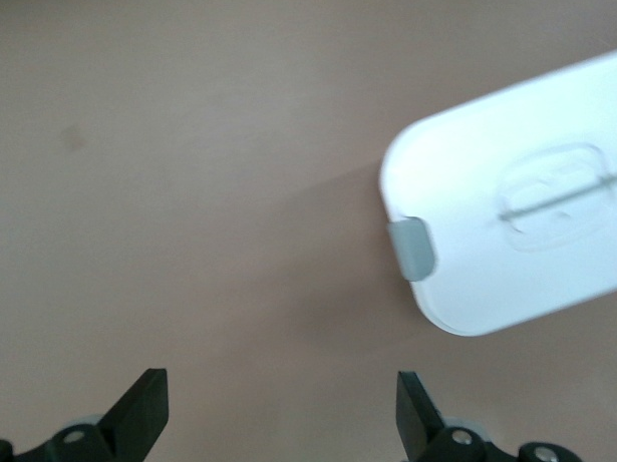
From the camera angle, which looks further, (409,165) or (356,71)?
(356,71)

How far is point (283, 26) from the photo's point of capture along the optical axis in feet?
1.594

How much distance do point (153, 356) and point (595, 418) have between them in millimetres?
682

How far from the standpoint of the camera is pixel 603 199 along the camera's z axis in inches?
15.17

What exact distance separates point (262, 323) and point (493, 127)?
1.246 feet

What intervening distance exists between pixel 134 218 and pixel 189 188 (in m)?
0.084

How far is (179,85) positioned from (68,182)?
0.193 m

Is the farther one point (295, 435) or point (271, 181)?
point (295, 435)

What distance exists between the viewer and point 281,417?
57.9 cm

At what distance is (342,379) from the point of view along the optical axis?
22.55 inches

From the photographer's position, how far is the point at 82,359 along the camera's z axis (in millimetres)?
546

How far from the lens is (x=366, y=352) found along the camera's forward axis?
567 millimetres

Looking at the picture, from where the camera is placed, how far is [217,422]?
0.574 meters

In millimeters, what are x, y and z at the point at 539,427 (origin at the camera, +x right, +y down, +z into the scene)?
(366, 312, 609)

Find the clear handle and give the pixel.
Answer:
[558,192]

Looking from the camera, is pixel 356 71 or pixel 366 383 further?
pixel 366 383

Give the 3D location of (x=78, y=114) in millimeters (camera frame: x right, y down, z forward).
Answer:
(-291, -148, 489)

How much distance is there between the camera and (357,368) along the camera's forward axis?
571 mm
